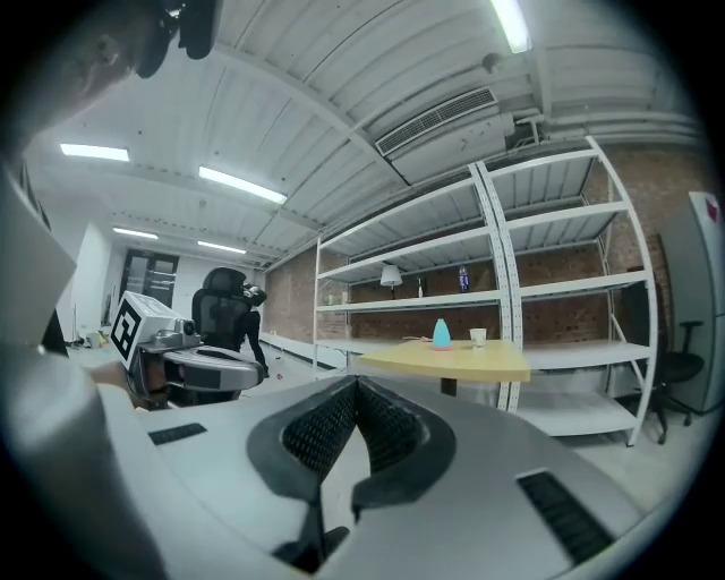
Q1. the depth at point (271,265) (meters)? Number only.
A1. 5.20

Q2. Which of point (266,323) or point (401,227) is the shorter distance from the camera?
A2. point (401,227)

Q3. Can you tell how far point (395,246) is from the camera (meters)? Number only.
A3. 2.18

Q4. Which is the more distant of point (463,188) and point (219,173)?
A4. point (219,173)

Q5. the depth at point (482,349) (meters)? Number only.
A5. 0.64

